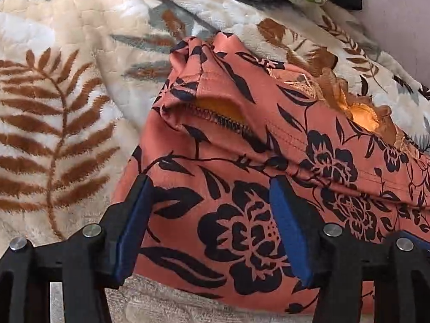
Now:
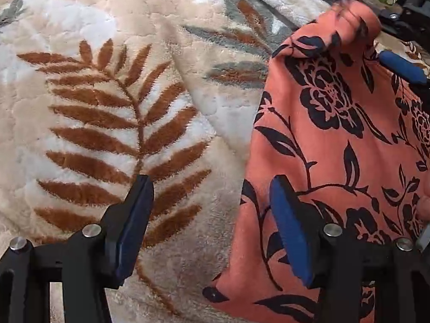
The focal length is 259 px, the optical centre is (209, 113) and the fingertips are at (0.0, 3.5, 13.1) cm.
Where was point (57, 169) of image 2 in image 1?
[0, 146]
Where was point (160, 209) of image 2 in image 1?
[75, 177]
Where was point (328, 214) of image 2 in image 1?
[215, 182]
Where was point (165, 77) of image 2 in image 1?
[87, 74]
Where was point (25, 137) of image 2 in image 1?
out of view
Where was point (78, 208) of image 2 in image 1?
[13, 176]
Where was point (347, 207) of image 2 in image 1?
[236, 178]
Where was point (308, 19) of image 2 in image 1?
[226, 21]
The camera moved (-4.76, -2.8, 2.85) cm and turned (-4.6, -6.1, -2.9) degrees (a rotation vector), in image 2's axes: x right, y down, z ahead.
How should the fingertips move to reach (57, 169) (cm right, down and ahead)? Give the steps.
In image 1: (0, 146)
Lens distortion: noticeable, but triangulation still works here
Without the rotation = (0, 146) rotated by (4.6, 6.1, 2.9) degrees = (42, 114)
Shift in y = 114 - 169 = -55 px
Pixels from centre = 114 - 113 = 1 px
Depth = (focal length * move down - pixels from centre * move ahead) / shift = (259 * (-2.8) - 1 * 2.85) / (-55) = (-725.2 - 2.85) / (-55) = -728.05 / (-55) = 13.2 cm
Right of the camera ~ -9.1 cm
Down from the camera ~ 3.3 cm
Offset = (right, down, depth) - fingertips = (-9.1, 3.3, 13.2) - (0.0, 3.5, 13.1) = (-9.1, -0.2, 0.1) cm
If I closed now, would that point be between the fingertips? no
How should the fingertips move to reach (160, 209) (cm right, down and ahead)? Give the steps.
In image 1: (75, 177)
Lens distortion: noticeable, but triangulation still works here
Without the rotation = (75, 177) rotated by (4.6, 6.1, 2.9) degrees = (108, 147)
Shift in y = 147 - 209 = -62 px
Pixels from centre = 147 - 113 = 34 px
Depth = (focal length * move down - pixels from centre * move ahead) / shift = (259 * (-2.8) - 34 * 2.85) / (-62) = (-725.2 - 96.9) / (-62) = -822.1 / (-62) = 13.3 cm
Right of the camera ~ -2.7 cm
Down from the camera ~ 5.2 cm
Offset = (right, down, depth) - fingertips = (-2.7, 5.2, 13.3) - (0.0, 3.5, 13.1) = (-2.7, 1.7, 0.2) cm
If I closed now, would that point be between the fingertips? maybe
